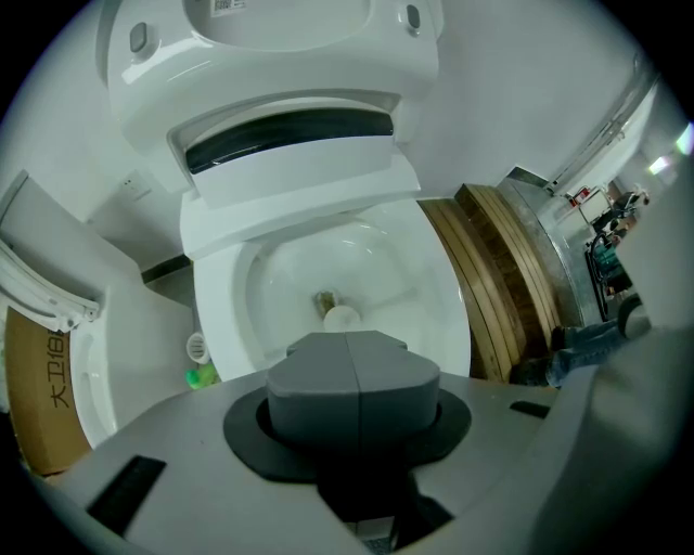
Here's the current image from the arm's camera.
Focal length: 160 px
### What's the depth to the spot at pixel [219, 221]? Round it.
0.19 meters.

### Distance, the spot at pixel [219, 221] to the spot at pixel [442, 157]? Round it.
Best guess: 0.76 meters.

### Distance of the spot at pixel [452, 363] from the lens? Round it.
I'd estimate 0.19 meters.

### distance from camera to the spot at pixel [271, 254]? Round it.
Its depth is about 0.32 meters.

### What's the depth of the spot at pixel [442, 157] in this frame? Round it.
Around 0.51 meters.

### Give me the direct distance from the spot at pixel [204, 190] to the spot at pixel [269, 153]. Round it.
Roughly 0.10 meters.

### Compute the depth of the spot at pixel [204, 190] in camera coordinates. Round it.
Around 0.16 meters.

### What's the z-distance of the spot at pixel [241, 193] from the camera? Round it.
Its depth is about 0.19 meters.

